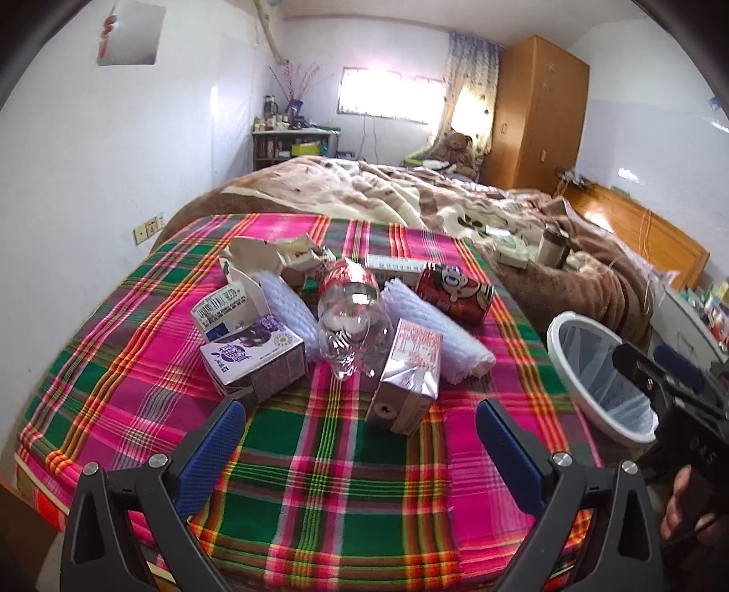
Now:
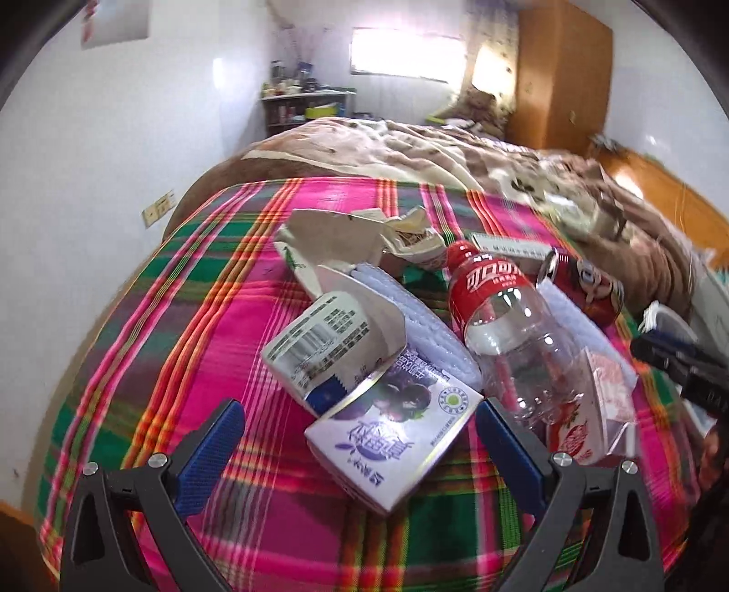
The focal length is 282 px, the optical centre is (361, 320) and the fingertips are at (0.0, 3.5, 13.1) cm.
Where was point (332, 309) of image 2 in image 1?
[229, 289]
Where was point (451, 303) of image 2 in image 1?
[319, 297]
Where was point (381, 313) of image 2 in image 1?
[254, 292]
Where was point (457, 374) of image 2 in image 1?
[298, 331]
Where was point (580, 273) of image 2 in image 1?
[443, 278]
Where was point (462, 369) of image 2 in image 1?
[303, 330]
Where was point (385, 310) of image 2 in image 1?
[256, 290]
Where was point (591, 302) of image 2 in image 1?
[456, 301]
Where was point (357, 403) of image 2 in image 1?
[230, 337]
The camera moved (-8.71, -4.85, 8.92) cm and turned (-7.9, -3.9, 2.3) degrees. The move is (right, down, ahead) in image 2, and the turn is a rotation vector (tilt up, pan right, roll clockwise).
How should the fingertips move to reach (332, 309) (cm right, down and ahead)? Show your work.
Match in image 1: (229, 289)
Lens distortion: too large to triangulate
Estimated depth: about 13.7 cm
Right of the camera = (x - centre x) * depth / focal length = (332 - 361) * 13.7 / 282 = -1.4 cm
Down from the camera = (y - centre y) * depth / focal length = (309 - 320) * 13.7 / 282 = -0.5 cm
Offset = (right, down, depth) - fingertips = (-1.4, -0.5, 13.7) - (0.0, 3.5, 13.1) = (-1.4, -4.0, 0.6) cm
Between the fingers? no
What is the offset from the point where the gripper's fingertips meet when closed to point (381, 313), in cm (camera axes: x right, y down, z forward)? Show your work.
Match in image 1: (254, 292)
Lens distortion: too large to triangulate
Estimated depth: about 13.7 cm
Right of the camera = (x - centre x) * depth / focal length = (381 - 361) * 13.7 / 282 = 1.0 cm
Down from the camera = (y - centre y) * depth / focal length = (313 - 320) * 13.7 / 282 = -0.3 cm
Offset = (right, down, depth) - fingertips = (1.0, -0.3, 13.7) - (0.0, 3.5, 13.1) = (1.0, -3.8, 0.6) cm
Between the fingers? no
